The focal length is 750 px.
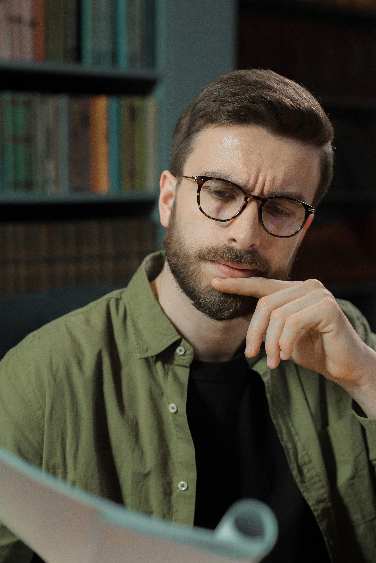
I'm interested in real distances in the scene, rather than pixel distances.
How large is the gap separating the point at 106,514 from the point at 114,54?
214 cm

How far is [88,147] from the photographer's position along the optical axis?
241 cm

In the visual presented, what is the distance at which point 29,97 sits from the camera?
2.28 meters

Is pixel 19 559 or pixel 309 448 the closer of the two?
pixel 19 559

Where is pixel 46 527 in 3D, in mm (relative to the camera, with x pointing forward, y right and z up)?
(536, -104, -181)

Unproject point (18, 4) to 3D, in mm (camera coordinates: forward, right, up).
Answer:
(2236, -500, 820)

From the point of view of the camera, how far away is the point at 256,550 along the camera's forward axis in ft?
1.52

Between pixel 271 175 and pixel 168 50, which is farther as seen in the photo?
pixel 168 50

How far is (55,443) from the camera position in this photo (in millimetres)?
1038

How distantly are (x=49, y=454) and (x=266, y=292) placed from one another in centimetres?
39

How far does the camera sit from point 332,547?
1222 mm

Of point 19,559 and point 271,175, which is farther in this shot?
point 271,175

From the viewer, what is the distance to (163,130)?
250 cm

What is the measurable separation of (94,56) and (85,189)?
42 centimetres

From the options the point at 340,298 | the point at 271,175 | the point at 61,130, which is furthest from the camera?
the point at 340,298

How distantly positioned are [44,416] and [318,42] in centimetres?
234

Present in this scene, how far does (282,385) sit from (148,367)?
250mm

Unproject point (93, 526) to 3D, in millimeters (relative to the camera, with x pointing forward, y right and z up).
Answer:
(497, -64, -167)

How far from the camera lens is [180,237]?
1191 millimetres

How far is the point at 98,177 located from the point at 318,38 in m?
1.13

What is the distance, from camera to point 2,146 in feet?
7.39

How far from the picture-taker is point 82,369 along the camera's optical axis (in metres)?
1.10

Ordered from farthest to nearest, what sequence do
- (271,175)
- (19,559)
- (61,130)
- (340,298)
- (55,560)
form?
1. (340,298)
2. (61,130)
3. (271,175)
4. (19,559)
5. (55,560)
